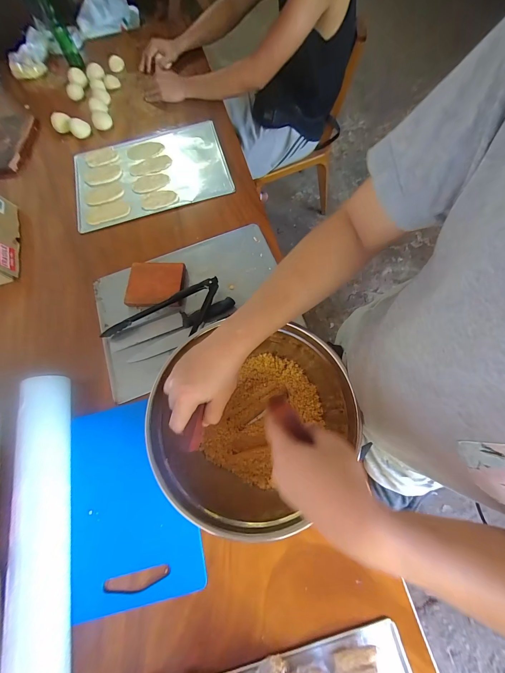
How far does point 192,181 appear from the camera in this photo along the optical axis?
0.827 meters

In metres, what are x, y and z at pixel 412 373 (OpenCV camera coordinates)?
(0.166, 0.038, 0.277)

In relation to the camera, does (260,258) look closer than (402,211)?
No

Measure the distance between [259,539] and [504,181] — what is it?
427 mm

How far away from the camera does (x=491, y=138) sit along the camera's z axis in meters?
0.182

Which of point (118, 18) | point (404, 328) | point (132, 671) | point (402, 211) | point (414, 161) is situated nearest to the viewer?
point (414, 161)

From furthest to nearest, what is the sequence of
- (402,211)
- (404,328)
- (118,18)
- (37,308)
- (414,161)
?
1. (118,18)
2. (37,308)
3. (404,328)
4. (402,211)
5. (414,161)

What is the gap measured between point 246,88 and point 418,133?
99.6 cm

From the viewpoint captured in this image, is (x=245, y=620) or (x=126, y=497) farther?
(x=126, y=497)

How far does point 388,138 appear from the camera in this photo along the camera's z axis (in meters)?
0.252

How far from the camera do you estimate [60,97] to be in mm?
1000

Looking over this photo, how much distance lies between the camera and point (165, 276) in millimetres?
654

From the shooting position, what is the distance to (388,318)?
1.102ft

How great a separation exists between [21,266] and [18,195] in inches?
9.48

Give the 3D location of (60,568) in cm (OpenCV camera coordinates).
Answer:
(-33.0, 39.9, 46.0)

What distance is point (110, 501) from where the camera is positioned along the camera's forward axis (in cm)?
51.3

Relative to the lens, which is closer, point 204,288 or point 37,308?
point 204,288

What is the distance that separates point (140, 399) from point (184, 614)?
373 millimetres

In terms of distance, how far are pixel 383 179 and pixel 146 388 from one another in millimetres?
548

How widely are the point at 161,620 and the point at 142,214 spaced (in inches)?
35.31

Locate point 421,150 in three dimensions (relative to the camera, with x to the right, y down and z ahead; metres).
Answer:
(0.145, -0.159, 0.229)

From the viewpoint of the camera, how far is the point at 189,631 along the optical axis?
1.424ft

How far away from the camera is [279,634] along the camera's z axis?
419 mm
